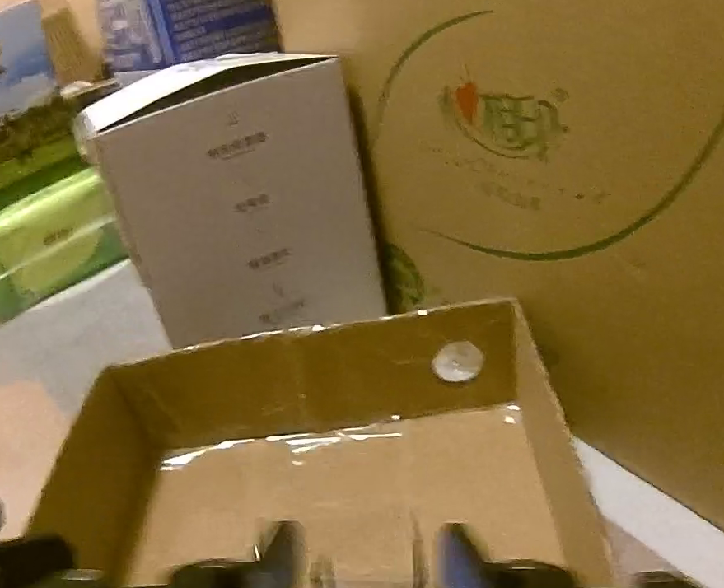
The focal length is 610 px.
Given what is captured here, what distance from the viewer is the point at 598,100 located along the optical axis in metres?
0.196

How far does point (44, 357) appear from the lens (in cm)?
45.8

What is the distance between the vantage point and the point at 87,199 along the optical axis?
0.557 metres

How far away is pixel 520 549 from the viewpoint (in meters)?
0.233

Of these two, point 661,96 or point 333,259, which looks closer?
point 661,96

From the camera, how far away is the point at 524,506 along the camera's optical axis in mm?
252

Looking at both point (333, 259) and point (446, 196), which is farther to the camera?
point (333, 259)

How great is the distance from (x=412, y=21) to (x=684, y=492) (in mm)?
238

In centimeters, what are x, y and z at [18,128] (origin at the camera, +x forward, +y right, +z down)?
(54.2, -34.4, -17.9)

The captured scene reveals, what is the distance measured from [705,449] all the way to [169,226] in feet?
0.874

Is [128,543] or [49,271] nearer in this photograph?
[128,543]

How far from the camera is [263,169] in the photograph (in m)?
0.313

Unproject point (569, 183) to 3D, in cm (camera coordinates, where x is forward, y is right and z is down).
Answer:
(22.5, 7.8, -4.4)

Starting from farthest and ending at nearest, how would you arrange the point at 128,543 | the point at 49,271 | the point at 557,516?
the point at 49,271, the point at 128,543, the point at 557,516

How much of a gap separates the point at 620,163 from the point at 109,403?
25.4 cm

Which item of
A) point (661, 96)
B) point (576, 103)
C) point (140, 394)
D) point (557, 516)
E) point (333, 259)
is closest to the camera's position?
point (661, 96)

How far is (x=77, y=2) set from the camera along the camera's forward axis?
1461mm

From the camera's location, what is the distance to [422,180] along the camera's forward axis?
30.6 centimetres

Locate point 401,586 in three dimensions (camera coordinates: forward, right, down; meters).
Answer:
(0.229, 0.016, 0.118)

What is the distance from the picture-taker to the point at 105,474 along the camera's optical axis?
0.269 m

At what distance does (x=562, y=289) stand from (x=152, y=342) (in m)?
0.309

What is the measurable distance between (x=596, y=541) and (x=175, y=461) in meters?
0.227

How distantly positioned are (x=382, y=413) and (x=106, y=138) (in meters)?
0.194
